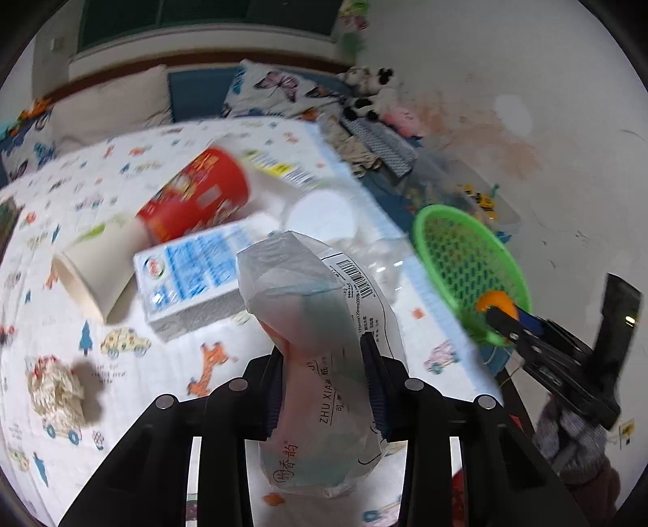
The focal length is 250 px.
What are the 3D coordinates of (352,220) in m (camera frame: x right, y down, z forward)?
(0.030, -0.058, 0.256)

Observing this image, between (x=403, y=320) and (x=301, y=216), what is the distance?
144 mm

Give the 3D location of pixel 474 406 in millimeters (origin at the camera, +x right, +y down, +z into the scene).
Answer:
(51, 43, 63)

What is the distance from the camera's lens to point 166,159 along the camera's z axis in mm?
311

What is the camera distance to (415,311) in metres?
0.253

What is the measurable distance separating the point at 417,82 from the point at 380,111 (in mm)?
292

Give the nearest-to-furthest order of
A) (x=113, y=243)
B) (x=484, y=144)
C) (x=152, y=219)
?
(x=113, y=243), (x=152, y=219), (x=484, y=144)

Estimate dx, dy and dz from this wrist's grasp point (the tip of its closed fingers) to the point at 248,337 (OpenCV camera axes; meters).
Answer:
(-0.060, 0.015, 0.061)

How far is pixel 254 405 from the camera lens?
2.74 inches

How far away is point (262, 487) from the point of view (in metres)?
0.123

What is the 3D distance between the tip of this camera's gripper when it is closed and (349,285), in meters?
0.033

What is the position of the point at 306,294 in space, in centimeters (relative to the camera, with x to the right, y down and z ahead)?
(-0.7, 0.8, 10.4)

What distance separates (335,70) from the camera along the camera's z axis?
1218 millimetres

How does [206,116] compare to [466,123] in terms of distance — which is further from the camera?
[206,116]

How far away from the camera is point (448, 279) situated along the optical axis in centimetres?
50.6

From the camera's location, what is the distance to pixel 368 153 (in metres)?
1.039

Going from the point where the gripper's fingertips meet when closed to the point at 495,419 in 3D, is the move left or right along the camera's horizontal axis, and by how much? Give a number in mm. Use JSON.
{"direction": "right", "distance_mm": 54}

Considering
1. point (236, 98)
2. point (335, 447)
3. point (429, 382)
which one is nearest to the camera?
point (335, 447)

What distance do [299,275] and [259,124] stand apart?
0.493 meters

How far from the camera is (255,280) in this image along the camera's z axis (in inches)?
4.04

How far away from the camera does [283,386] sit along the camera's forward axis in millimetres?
95

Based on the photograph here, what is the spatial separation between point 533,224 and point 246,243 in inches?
39.62

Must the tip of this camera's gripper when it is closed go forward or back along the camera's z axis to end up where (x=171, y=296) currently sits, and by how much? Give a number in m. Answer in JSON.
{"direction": "forward", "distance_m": 0.021}

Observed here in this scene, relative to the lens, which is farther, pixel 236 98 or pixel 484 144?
pixel 236 98

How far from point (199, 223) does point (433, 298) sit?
0.850 ft

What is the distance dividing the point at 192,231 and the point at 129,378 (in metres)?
0.137

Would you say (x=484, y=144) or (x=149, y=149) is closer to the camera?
(x=149, y=149)
